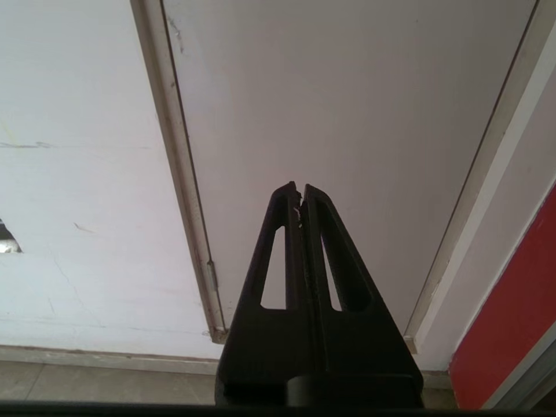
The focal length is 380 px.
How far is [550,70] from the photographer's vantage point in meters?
0.52

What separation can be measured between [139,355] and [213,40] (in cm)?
94.0

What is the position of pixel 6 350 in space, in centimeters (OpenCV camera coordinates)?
(-84.8, 44.4, 112.7)

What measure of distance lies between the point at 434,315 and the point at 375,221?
32.5 centimetres

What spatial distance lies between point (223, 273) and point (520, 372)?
629mm

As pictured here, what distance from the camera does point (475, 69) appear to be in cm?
56.0

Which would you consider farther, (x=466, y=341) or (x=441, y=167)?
(x=466, y=341)

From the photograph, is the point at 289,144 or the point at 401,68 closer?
the point at 401,68

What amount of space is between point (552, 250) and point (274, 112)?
1.687ft

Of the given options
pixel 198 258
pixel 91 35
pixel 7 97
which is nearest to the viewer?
pixel 91 35

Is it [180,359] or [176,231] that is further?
[180,359]

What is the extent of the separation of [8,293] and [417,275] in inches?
40.22

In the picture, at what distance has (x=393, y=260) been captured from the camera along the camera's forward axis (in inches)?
32.58

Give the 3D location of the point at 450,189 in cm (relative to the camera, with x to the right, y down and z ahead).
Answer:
(31.8, -3.5, 69.9)

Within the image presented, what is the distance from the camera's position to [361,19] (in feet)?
1.72

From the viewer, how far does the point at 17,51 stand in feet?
1.77

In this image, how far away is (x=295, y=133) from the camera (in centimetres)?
64.1

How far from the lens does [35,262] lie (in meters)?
0.85

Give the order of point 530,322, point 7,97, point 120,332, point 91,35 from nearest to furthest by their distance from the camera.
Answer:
point 91,35 → point 7,97 → point 530,322 → point 120,332

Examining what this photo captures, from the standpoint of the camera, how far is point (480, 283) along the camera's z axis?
0.81 metres

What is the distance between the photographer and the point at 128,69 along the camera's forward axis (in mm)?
551

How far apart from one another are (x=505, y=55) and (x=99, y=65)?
59.0 cm

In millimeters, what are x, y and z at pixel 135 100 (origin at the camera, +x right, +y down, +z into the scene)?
(-224, -170, 582)
